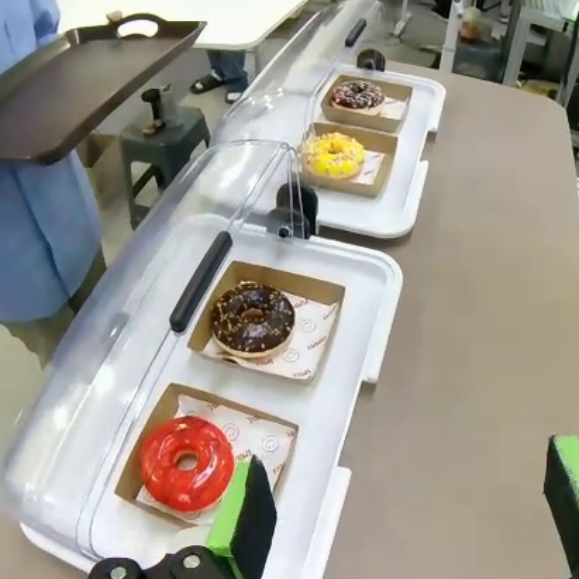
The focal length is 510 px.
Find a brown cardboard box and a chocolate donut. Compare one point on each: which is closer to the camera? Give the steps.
Brown cardboard box: pixel (164, 412), depth ≈ 48.0 cm
Chocolate donut: pixel (252, 320), depth ≈ 54.4 cm
Depths: 48.0 < 54.4
Answer: brown cardboard box
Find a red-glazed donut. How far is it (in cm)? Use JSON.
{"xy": [192, 489], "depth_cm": 42.0}
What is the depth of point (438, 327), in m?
0.599
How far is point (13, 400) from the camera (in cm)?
137.8
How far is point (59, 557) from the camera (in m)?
0.380
